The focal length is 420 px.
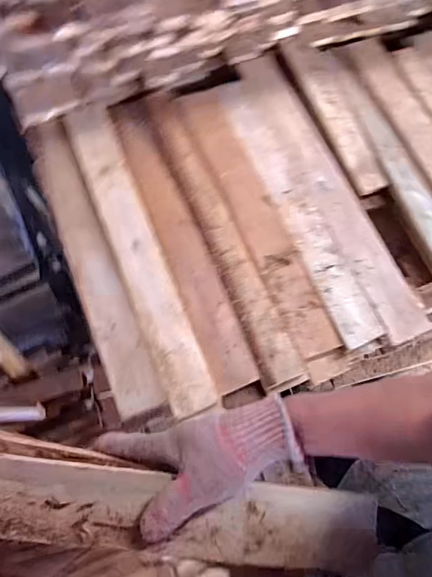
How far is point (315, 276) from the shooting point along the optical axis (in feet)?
1.969

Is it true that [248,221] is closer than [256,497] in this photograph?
No

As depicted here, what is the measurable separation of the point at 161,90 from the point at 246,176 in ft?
0.706

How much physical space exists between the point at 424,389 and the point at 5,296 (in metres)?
2.463

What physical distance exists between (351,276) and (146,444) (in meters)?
0.377

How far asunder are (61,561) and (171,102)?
3.148 feet

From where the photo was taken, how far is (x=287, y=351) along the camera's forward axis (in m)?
0.565

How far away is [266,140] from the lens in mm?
680

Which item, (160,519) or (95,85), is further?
(95,85)

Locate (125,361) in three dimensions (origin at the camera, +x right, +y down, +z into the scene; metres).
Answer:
(-0.117, 0.094, 0.545)

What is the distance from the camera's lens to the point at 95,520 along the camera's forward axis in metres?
0.343

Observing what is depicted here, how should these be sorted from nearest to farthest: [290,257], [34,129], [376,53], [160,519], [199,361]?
[160,519], [199,361], [290,257], [34,129], [376,53]

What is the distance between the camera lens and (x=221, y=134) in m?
0.679

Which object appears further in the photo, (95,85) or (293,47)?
(293,47)

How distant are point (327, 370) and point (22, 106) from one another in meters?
0.586

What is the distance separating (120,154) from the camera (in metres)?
0.658

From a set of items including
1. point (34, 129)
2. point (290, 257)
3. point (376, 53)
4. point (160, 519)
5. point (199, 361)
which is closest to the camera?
point (160, 519)

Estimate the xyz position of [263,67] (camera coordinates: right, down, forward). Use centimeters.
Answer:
(8.2, -38.6, 73.9)

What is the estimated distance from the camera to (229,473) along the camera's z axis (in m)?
0.326

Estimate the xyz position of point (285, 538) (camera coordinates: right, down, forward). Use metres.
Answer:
(0.058, 0.207, 0.347)

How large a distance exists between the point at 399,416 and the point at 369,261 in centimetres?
30.8

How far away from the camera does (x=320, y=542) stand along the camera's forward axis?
0.349 meters

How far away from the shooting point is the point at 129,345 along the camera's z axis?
0.552 metres
